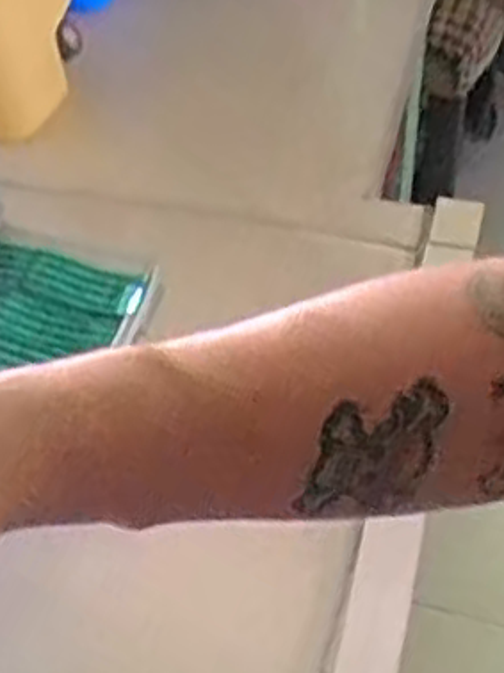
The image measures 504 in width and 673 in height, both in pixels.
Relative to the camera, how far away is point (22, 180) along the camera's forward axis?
1.115 metres

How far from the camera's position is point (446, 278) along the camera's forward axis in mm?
355

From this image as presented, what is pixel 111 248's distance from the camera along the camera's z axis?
1.161 metres

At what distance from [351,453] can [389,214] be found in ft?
2.483

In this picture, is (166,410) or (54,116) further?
(54,116)

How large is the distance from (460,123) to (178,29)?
0.767 m

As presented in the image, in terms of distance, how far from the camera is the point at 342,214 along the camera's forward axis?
1075mm

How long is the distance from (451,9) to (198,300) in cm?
60.2

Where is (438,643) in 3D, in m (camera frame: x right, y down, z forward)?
(0.255, 0.421, 1.446)

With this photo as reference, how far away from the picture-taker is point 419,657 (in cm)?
143.1

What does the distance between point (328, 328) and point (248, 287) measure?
0.826 m

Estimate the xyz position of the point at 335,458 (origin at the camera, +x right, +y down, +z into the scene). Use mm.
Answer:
(27, 39, 337)

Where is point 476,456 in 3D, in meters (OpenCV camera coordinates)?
(0.075, 0.041, 0.357)

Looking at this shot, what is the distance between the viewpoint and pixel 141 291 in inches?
32.90

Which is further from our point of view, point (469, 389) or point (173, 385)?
point (469, 389)

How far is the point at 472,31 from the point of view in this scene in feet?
4.994

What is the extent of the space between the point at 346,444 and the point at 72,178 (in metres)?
0.835

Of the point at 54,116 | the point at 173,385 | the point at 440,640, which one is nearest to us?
the point at 173,385

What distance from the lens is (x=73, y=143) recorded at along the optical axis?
110.5cm

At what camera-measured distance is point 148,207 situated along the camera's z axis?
1.118 metres

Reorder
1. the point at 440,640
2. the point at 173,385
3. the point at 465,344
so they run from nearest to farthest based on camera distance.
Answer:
the point at 173,385 → the point at 465,344 → the point at 440,640

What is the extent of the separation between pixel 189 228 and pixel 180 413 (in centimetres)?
82.3

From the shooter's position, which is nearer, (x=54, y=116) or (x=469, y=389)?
(x=469, y=389)
